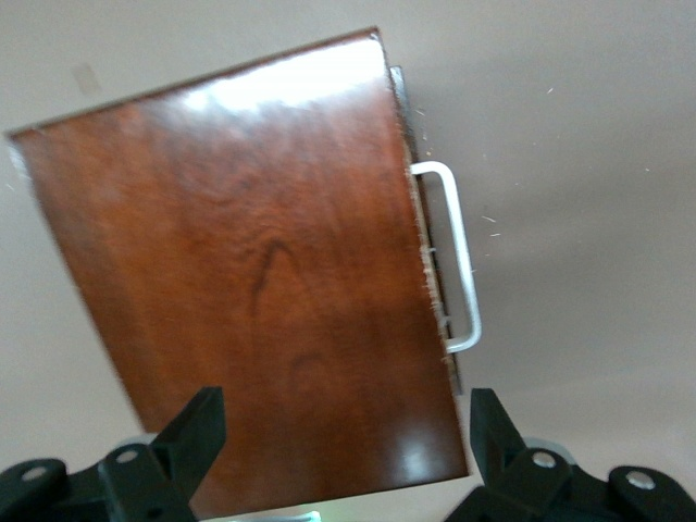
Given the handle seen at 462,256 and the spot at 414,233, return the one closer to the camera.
the spot at 414,233
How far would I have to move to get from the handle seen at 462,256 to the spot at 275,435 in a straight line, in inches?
roughly 8.4 inches
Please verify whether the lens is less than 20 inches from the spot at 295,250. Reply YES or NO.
YES
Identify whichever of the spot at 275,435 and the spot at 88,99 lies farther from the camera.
the spot at 88,99
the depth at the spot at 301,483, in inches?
roughly 14.2 inches
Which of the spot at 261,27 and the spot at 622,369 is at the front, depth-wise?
the spot at 261,27
